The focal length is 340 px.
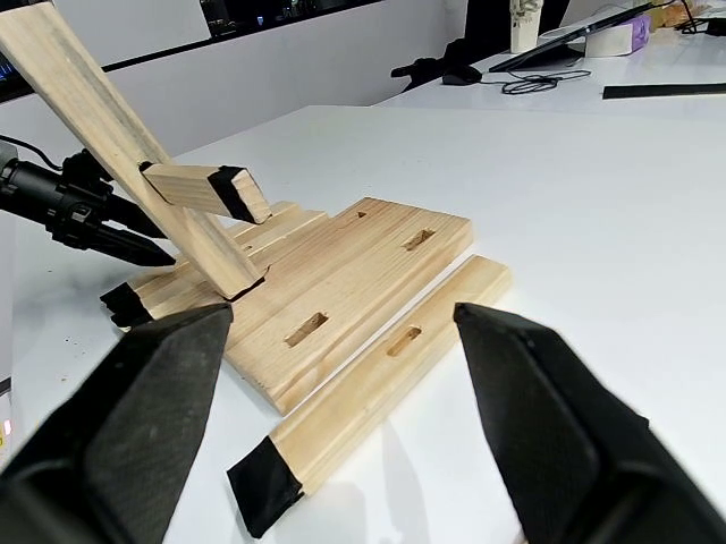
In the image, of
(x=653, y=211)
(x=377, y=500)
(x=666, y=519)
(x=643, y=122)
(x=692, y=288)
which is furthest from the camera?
(x=643, y=122)

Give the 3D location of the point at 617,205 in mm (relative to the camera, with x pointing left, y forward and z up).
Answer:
(-236, 308, 77)

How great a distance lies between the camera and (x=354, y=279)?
0.27m

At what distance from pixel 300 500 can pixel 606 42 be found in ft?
3.48

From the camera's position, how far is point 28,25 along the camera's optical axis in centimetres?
17.6

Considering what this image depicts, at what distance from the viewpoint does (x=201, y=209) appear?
201 millimetres

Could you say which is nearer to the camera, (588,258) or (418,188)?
(588,258)

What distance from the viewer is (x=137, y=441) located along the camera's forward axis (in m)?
0.06

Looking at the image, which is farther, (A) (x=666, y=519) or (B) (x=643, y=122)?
(B) (x=643, y=122)

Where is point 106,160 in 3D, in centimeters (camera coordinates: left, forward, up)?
(15.1, 21.0, 8.0)

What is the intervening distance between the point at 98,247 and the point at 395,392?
0.30 metres

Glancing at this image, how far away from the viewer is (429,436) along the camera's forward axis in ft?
0.61

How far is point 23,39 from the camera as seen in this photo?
17.4cm

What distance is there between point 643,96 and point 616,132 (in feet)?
0.47

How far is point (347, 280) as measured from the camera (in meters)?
0.27

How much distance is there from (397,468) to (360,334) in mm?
86

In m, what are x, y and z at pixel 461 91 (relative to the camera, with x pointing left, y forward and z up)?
(-0.230, 0.740, 0.429)

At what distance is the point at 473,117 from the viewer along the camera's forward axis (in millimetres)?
589

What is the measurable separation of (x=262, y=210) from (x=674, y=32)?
112.1cm

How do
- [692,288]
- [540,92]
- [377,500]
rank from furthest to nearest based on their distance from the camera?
[540,92]
[692,288]
[377,500]

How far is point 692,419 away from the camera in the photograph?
16.5cm

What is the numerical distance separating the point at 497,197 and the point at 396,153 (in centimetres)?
22.3
